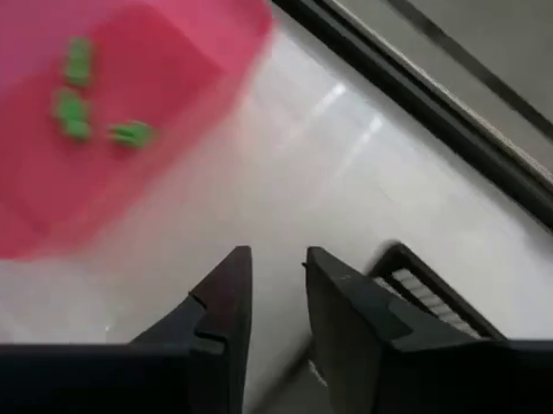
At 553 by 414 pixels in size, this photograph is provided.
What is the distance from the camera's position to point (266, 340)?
225 millimetres

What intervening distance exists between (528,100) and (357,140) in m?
1.552

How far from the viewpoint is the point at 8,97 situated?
8.84 inches

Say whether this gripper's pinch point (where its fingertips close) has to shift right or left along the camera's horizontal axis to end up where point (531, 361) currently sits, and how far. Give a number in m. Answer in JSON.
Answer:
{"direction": "right", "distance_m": 0.022}

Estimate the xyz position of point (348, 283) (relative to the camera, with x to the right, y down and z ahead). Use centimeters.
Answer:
(1.6, 1.7, 8.3)

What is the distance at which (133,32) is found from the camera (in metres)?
0.254

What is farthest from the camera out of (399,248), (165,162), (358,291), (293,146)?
(293,146)

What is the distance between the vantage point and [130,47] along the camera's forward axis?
0.251 m

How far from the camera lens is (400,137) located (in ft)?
0.927

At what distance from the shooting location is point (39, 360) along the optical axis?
3.4 centimetres

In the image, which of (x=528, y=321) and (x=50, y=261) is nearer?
(x=50, y=261)

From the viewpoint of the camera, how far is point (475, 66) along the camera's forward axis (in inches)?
58.07

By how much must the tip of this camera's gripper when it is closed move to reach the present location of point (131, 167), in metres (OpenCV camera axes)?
(-0.071, -0.037, 0.062)

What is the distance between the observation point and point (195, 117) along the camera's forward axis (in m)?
0.195

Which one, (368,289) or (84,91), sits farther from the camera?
(84,91)

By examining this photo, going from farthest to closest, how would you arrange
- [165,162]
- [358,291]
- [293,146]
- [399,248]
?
[293,146] > [165,162] > [399,248] > [358,291]

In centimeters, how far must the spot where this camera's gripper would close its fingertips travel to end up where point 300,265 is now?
13.4

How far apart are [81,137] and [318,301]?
19.4 centimetres

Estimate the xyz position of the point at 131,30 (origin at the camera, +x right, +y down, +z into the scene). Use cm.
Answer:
(-10.1, -12.4, 25.4)

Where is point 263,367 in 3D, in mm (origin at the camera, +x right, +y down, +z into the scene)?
(-8, 94, 220)

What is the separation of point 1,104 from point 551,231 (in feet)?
1.281

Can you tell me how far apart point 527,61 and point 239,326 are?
187.2 cm

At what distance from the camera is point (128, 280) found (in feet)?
0.708

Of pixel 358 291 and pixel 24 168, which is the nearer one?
pixel 358 291

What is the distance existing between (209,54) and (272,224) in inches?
5.03

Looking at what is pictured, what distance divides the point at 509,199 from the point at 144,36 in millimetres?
291

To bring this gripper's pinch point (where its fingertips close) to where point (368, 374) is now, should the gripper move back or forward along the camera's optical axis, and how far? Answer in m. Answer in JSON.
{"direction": "back", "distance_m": 0.042}
